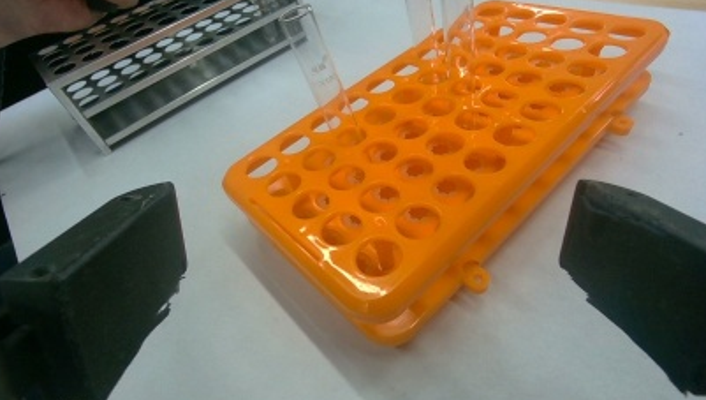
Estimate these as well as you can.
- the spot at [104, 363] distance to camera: 6.4cm
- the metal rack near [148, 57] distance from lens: 36.1cm
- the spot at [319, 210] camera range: 17.7cm
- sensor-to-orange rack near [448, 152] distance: 19.5cm
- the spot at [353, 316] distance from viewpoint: 14.3cm
